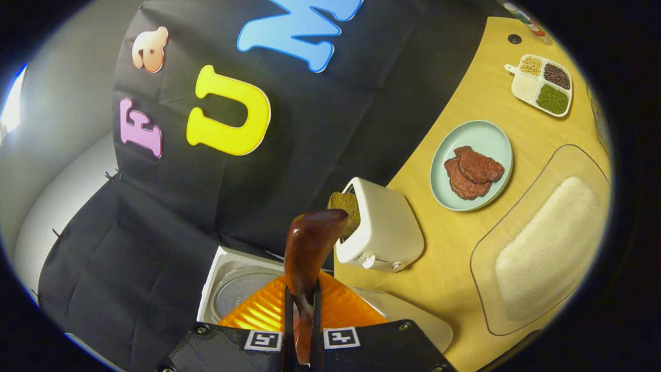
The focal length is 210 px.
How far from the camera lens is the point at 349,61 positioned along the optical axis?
455 mm

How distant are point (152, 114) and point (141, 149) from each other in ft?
0.68

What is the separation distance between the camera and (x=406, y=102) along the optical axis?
517 mm

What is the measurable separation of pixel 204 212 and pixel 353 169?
64.5 centimetres

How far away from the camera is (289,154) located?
624 mm

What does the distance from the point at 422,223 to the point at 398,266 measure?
0.423ft

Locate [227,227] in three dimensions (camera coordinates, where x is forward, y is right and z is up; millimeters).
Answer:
(804, -438, -206)

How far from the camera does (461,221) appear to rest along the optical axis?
34.7 centimetres

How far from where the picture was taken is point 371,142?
600 mm

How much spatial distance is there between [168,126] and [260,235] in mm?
624

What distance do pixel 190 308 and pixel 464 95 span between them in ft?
4.64

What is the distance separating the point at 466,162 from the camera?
361mm

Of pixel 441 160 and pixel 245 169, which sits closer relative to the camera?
pixel 441 160

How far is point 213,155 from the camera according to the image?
24.53 inches

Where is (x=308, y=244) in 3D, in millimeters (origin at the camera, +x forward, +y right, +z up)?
(93, -10, -31)

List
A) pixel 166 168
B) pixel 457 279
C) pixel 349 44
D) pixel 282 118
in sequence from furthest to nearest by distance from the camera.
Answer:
pixel 166 168
pixel 282 118
pixel 349 44
pixel 457 279

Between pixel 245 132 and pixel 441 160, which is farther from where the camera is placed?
pixel 245 132

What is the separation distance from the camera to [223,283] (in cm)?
30.9

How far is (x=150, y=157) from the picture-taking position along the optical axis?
623 mm

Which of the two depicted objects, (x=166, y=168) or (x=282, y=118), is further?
(x=166, y=168)

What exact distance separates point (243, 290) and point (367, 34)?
732 millimetres

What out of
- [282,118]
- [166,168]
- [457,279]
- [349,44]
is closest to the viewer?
[457,279]

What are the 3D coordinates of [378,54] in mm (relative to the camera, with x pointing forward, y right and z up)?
(434, 144, 389)
